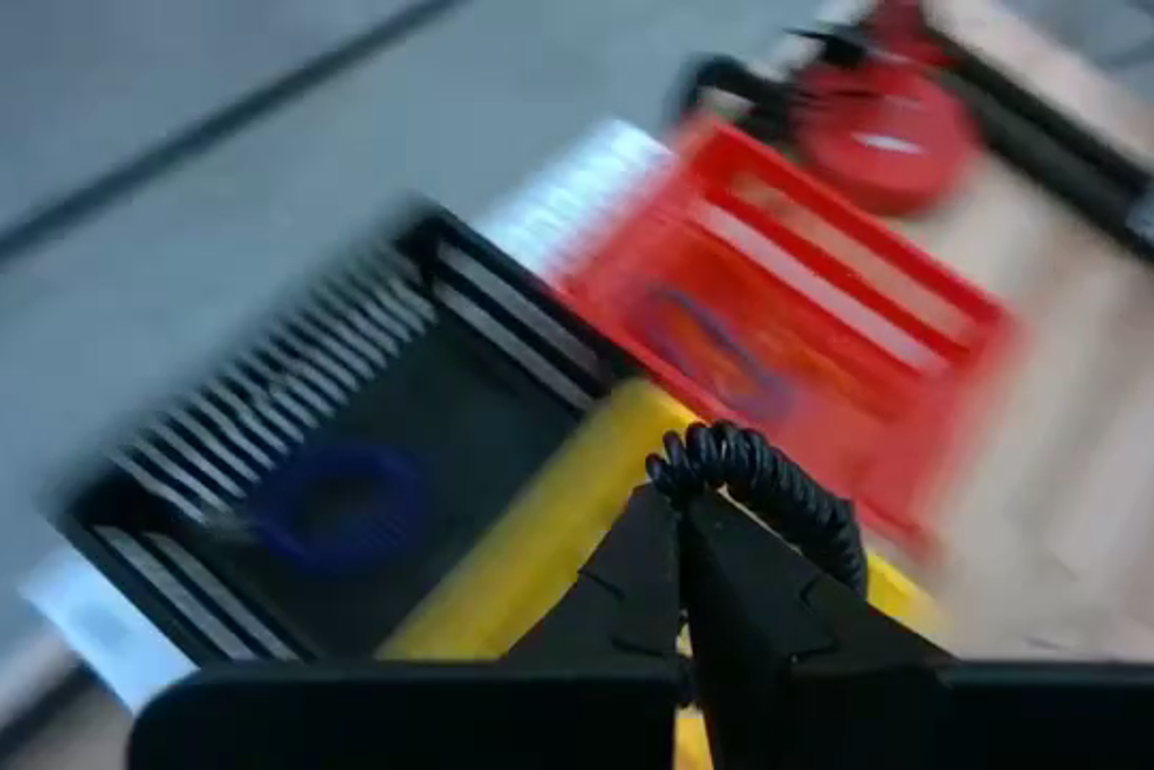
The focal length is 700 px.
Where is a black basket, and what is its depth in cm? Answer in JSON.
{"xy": [424, 356], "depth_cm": 28.3}
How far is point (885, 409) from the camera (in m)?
0.294
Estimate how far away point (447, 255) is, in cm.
26.3
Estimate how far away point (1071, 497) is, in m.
0.460
